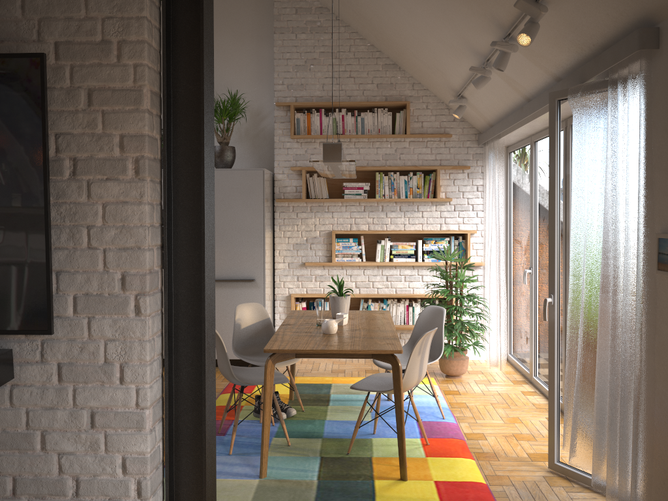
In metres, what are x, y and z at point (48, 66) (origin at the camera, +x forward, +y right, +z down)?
(1.79, -0.89, -0.49)

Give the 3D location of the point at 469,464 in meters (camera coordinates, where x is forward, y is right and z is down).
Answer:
(3.50, 0.82, 1.44)

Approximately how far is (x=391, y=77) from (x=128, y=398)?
5012mm

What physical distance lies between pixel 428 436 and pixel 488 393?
4.05 ft

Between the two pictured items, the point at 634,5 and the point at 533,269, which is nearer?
the point at 634,5

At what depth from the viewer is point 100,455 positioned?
1804 millimetres

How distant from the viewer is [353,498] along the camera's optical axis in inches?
121

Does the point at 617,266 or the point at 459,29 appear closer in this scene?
the point at 617,266

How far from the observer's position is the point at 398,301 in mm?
6367

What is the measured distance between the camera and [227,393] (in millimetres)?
4913

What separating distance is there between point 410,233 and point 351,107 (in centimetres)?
151

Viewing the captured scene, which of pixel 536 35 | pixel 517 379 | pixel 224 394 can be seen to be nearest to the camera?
pixel 536 35

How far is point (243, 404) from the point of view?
4.63 m

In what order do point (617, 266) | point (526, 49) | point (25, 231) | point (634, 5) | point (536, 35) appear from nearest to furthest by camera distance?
point (25, 231) → point (634, 5) → point (617, 266) → point (536, 35) → point (526, 49)

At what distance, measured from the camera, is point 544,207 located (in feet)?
16.3

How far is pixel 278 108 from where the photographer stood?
621cm

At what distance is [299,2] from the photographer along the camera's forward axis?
6190 millimetres

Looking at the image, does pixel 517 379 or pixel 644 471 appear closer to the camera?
pixel 644 471

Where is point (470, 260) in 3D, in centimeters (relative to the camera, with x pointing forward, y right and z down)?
(608, 143, 36)

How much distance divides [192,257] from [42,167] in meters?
0.53

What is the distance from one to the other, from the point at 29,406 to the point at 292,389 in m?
3.07

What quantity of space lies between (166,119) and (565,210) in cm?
242

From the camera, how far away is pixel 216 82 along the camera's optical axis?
6527mm
